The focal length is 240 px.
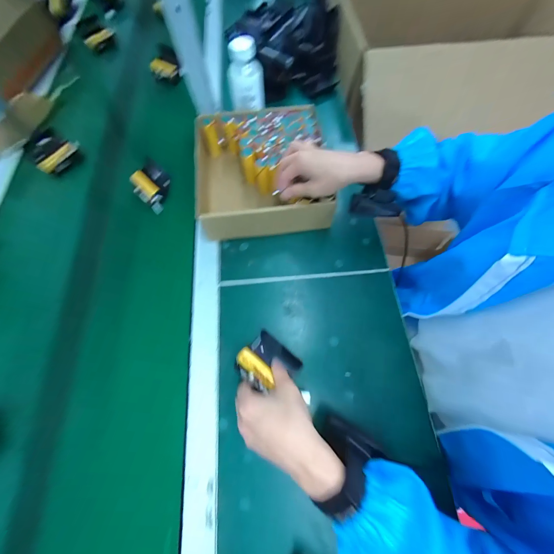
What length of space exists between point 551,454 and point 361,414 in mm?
203

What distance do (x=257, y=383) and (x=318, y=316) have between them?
0.146 meters

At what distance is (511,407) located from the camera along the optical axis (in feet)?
0.697

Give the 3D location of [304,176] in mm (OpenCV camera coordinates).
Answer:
(40, -146, 353)

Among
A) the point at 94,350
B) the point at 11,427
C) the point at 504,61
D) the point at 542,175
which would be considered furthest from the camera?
the point at 504,61

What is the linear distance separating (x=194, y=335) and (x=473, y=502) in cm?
40.6

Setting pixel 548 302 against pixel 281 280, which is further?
pixel 281 280

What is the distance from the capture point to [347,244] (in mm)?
450

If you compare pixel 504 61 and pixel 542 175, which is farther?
pixel 504 61

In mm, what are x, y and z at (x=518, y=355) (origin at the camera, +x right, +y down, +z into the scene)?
(209, 68, 211)

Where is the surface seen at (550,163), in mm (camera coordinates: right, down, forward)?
(246, -102, 219)

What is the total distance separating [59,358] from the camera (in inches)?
16.08

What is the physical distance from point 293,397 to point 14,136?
0.809 m

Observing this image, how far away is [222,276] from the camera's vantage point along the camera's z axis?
0.424m

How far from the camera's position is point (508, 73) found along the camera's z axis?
54.9 cm

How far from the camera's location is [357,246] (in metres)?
0.450

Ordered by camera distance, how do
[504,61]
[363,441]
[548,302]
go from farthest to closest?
[504,61]
[363,441]
[548,302]

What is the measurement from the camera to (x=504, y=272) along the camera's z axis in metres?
0.202

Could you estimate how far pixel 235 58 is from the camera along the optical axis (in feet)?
1.458

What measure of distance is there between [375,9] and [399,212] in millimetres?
968

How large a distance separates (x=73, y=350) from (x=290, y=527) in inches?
17.13

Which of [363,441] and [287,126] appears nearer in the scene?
[363,441]

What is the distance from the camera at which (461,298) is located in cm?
24.6
